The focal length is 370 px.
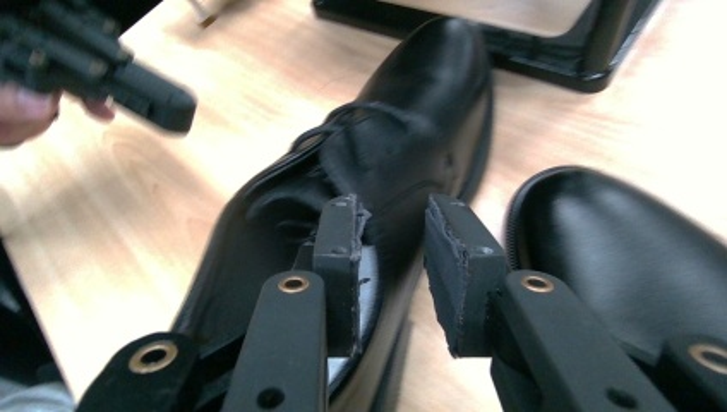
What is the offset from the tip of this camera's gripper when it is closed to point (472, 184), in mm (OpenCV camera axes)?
(56, -19, 109)

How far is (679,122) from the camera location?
0.215 metres

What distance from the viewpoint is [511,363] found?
6.8 cm

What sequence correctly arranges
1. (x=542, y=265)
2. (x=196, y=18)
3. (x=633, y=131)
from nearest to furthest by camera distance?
(x=542, y=265) < (x=633, y=131) < (x=196, y=18)

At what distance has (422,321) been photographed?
0.201 meters

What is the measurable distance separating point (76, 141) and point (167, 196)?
16.5 cm

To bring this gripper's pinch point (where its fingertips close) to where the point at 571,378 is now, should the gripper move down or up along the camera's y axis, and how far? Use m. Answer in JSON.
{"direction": "down", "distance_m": 0.016}

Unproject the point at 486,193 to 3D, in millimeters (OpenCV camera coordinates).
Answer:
(75, -8, 227)

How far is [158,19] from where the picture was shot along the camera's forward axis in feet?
1.501

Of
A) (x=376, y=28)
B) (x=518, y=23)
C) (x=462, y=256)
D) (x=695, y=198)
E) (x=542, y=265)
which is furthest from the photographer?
(x=376, y=28)

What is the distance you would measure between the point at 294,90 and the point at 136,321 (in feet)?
0.705

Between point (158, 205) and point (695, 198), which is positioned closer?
point (695, 198)

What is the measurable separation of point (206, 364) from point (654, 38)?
319mm

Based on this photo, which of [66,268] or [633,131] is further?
[66,268]

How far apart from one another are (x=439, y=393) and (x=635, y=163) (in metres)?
0.168

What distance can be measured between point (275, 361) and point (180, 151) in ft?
1.041

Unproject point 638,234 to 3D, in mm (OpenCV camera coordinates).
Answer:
(110, 11, 148)

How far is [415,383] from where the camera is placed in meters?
0.188

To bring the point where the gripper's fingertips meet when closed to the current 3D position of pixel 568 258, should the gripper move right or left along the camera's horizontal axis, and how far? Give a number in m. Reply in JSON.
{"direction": "right", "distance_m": 0.077}

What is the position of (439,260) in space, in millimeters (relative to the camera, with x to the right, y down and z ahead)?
(19, 13, 92)

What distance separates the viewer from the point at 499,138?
0.797 ft

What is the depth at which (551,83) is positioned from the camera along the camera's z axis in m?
0.253

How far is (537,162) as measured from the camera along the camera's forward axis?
22.8 cm

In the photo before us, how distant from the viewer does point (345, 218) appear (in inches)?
3.52

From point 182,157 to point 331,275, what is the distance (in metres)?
0.293

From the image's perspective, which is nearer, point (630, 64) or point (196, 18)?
point (630, 64)

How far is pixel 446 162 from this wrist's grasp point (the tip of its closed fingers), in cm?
7.8
